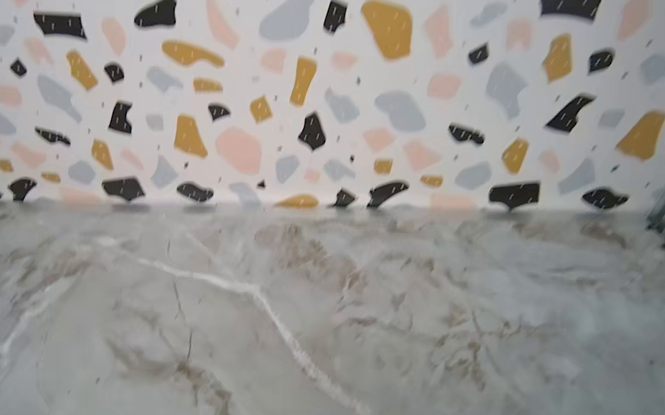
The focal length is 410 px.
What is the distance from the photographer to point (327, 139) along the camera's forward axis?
49.0 cm

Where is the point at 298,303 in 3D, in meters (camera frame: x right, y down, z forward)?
(-0.035, 0.088, 0.392)

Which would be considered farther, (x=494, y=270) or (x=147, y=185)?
(x=147, y=185)

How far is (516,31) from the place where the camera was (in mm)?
429

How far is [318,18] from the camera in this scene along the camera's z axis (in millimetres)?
422

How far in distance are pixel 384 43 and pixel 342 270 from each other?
0.709 ft

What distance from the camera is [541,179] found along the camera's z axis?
1.684 feet

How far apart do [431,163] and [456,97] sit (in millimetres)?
74

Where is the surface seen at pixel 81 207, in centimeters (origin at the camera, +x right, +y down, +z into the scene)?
(-33.2, 0.0, 50.6)

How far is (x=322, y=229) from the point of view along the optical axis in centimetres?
47.6

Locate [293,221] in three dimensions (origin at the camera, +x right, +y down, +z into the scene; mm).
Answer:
(-48, 17, 485)

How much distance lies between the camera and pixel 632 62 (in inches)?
17.48

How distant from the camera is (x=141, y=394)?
1.029 feet

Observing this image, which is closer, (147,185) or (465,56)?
(465,56)

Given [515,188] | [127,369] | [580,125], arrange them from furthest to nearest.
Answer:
1. [515,188]
2. [580,125]
3. [127,369]

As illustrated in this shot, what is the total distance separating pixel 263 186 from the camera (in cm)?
52.7

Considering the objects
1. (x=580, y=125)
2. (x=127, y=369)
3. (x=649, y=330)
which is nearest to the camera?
(x=127, y=369)

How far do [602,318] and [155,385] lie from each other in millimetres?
393

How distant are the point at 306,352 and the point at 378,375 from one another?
64 mm

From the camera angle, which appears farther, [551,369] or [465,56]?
[465,56]

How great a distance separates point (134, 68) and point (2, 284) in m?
0.26

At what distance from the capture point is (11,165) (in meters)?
0.51

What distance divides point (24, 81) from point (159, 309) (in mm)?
304
